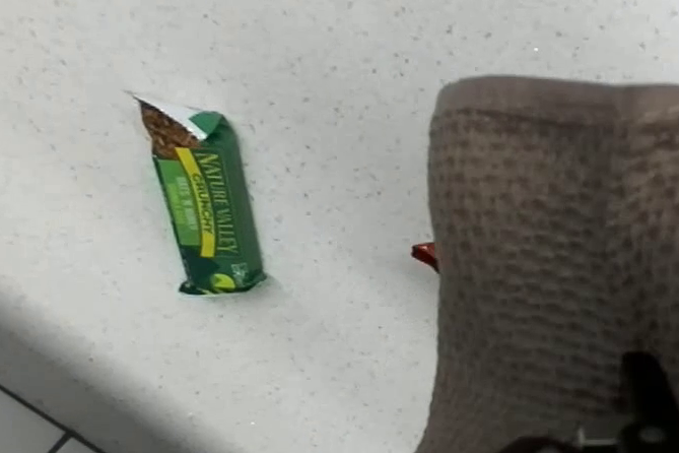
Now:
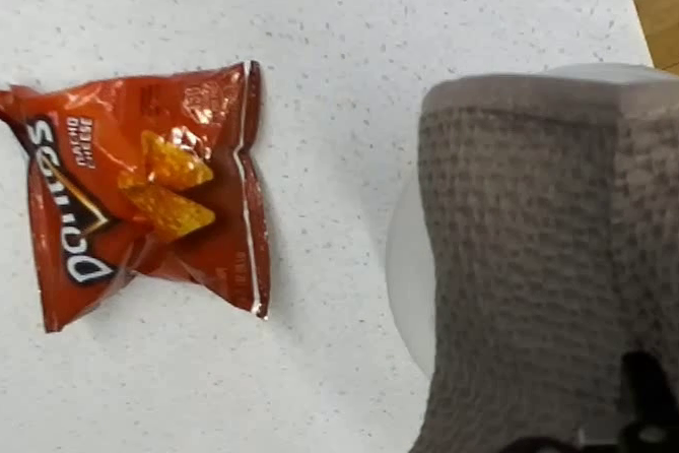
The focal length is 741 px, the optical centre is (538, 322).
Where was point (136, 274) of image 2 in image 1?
hidden
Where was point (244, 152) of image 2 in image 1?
hidden
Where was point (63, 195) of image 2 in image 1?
hidden
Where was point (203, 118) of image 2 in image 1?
hidden
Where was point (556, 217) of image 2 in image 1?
moved
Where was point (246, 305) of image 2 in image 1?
hidden
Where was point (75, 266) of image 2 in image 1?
hidden
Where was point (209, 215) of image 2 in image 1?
hidden
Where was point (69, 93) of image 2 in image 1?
hidden
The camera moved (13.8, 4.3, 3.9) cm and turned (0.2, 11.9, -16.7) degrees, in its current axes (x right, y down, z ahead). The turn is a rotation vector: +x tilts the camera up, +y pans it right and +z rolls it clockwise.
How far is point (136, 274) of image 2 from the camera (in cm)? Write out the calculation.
Same point in image 1: hidden, so can't triangulate
Depth by eye: about 43.4 cm
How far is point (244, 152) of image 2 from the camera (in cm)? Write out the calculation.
Same point in image 1: hidden, so can't triangulate
Depth by eye: about 39.0 cm
